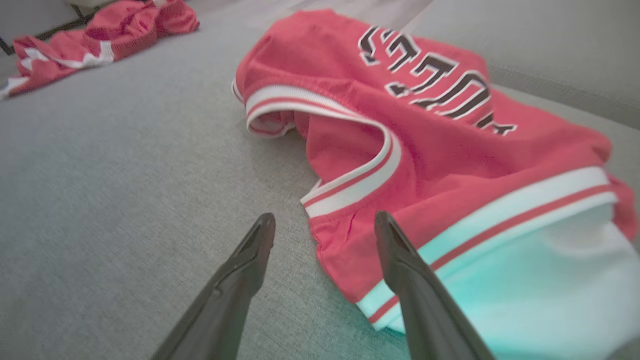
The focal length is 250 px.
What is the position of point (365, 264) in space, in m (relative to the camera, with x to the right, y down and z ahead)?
(0.023, 0.032, 0.122)

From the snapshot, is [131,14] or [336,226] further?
[131,14]

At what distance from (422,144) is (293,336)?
12.7cm

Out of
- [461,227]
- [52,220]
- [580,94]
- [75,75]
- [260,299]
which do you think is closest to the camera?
[461,227]

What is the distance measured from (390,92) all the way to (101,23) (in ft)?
1.691

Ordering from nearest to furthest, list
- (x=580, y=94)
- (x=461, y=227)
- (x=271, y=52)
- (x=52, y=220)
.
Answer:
(x=461, y=227), (x=271, y=52), (x=52, y=220), (x=580, y=94)

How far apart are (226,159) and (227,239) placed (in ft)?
0.232

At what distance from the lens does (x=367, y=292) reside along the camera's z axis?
0.119 meters

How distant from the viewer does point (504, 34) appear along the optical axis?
15.61 inches

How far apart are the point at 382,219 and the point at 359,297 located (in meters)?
0.045

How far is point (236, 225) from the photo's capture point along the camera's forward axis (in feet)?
0.525

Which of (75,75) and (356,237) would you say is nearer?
(356,237)

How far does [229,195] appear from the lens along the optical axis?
17.4 cm

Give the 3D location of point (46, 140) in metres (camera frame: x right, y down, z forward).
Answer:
(-0.272, -0.059, 0.230)

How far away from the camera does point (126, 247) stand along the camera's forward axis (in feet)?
0.523

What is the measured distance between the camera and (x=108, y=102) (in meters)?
0.257

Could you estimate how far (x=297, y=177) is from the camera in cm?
17.8

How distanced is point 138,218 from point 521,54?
545 millimetres

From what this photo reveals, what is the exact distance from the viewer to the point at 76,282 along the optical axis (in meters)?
0.151

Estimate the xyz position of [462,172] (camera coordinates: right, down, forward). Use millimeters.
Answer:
(81, -16, 139)

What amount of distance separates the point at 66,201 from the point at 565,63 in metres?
0.633

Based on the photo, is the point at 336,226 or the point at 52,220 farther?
the point at 52,220

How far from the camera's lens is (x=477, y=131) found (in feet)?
0.425
